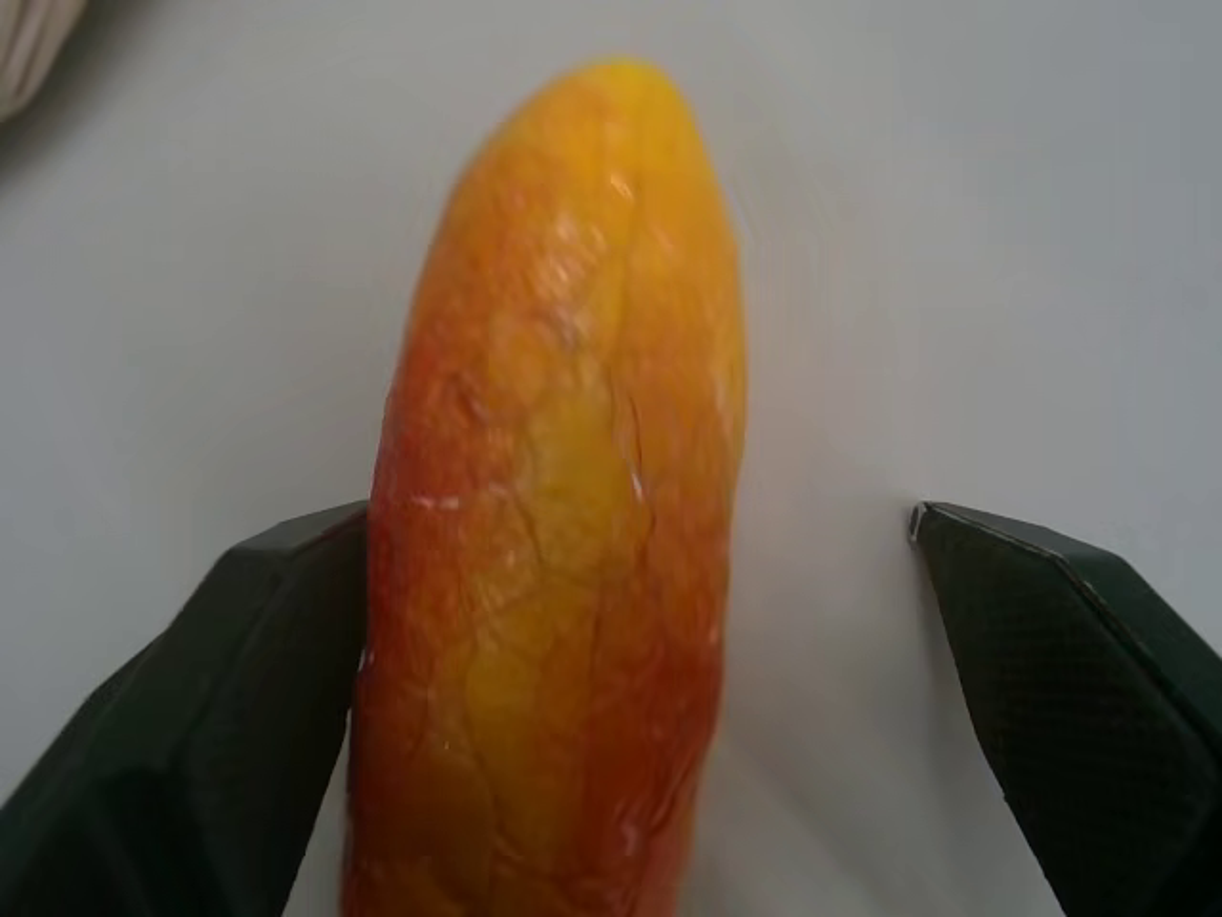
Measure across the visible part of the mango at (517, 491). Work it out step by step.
True size ≈ 3.7 cm
Edge pixels: (375, 478), (731, 512)
Apparent size = √((731 − 375)² + (512 − 478)²) = 358 px
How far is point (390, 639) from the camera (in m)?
0.071
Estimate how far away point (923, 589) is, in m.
0.103
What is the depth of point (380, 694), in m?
0.071
